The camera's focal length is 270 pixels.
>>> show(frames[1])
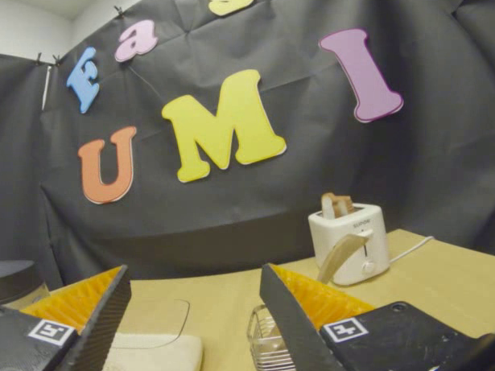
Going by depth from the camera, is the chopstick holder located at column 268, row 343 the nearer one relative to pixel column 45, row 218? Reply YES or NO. YES
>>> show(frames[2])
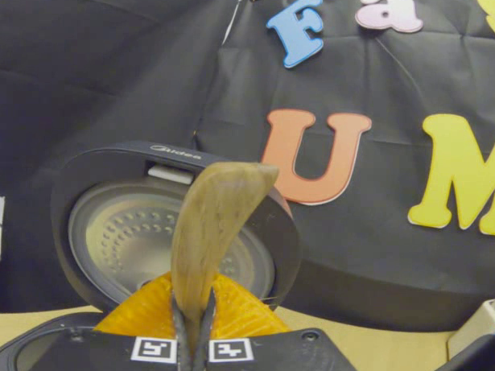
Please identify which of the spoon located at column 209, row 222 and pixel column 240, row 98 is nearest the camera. That would be the spoon located at column 209, row 222.
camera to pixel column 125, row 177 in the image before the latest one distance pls Around 900 mm.
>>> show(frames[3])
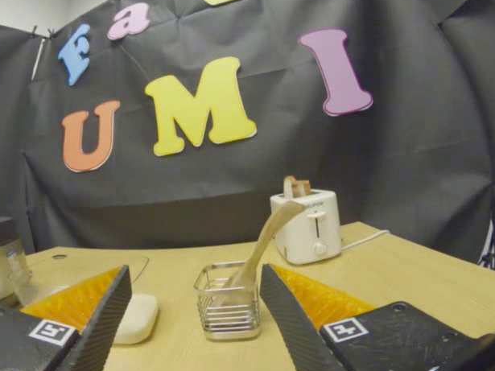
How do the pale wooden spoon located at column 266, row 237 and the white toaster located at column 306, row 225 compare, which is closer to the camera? Closer: the pale wooden spoon
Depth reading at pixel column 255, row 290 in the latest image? Roughly 329 mm.
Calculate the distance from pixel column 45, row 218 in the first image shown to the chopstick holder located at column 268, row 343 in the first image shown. That's roughly 1265 mm.
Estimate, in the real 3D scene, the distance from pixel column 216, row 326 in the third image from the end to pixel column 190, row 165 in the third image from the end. About 556 mm apart.
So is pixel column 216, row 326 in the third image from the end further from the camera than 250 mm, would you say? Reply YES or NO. YES
